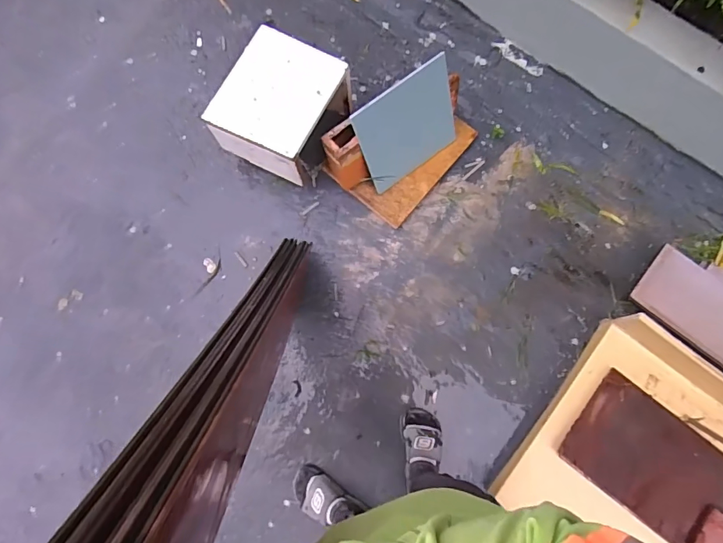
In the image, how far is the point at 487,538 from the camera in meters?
0.288

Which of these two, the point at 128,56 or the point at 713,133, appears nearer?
the point at 713,133

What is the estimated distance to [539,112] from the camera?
1.419m

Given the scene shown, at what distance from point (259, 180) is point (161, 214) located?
1.017 feet

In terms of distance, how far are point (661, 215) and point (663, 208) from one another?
0.022 meters

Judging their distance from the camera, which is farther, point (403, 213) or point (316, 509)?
point (403, 213)

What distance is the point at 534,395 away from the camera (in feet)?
4.194

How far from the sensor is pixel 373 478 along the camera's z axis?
4.117 ft

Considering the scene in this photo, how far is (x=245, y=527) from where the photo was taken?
1225mm

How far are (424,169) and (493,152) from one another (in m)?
0.229

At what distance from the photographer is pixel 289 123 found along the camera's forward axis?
1163 mm

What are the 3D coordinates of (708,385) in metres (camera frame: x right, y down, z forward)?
(0.905, 0.297, 1.177)

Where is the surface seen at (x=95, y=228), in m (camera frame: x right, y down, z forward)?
(-0.800, -0.129, 1.356)

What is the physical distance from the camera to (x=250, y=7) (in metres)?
1.465

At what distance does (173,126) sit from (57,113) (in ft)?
1.135

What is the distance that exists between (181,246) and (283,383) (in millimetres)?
510

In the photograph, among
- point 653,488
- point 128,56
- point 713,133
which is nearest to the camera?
point 653,488

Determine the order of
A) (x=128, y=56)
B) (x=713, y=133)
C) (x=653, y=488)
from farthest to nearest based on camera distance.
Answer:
(x=128, y=56)
(x=713, y=133)
(x=653, y=488)

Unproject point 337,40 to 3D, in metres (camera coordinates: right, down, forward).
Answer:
(-0.078, -0.746, 1.458)

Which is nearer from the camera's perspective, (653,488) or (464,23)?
(653,488)

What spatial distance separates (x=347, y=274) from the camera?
1.345 meters

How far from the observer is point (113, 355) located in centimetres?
131.2

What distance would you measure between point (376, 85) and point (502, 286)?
0.738 m
